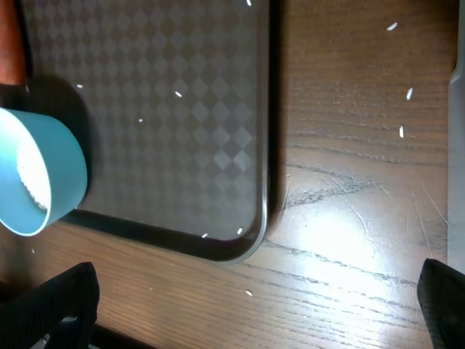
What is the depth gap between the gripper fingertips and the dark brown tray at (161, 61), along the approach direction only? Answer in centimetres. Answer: 18.5
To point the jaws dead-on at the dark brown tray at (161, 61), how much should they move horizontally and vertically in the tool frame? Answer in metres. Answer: 0.078 left; 0.049 up
